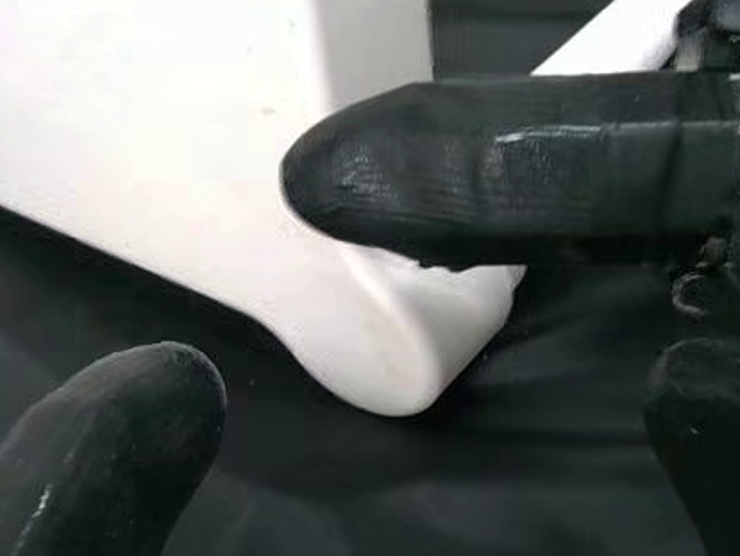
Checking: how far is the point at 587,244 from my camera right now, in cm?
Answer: ~11.0 centimetres.
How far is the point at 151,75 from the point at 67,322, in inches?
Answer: ~4.7 inches.
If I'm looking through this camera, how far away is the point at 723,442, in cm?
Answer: ~8.1 centimetres.
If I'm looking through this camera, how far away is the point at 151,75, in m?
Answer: ~0.163 metres.
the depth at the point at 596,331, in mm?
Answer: ~215 millimetres.
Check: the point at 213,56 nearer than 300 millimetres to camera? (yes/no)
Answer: Yes.
